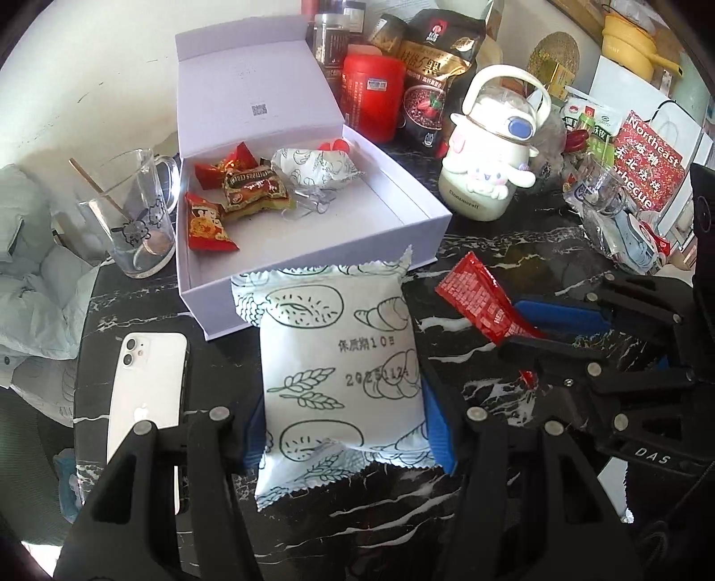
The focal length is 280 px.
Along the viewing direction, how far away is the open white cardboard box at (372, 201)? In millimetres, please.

314 mm

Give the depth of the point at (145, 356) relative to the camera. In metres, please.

0.17 m

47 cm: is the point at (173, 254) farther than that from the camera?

no

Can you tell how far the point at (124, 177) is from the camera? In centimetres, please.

19 cm

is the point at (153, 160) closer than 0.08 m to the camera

no

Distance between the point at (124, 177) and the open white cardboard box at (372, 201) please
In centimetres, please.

28 cm

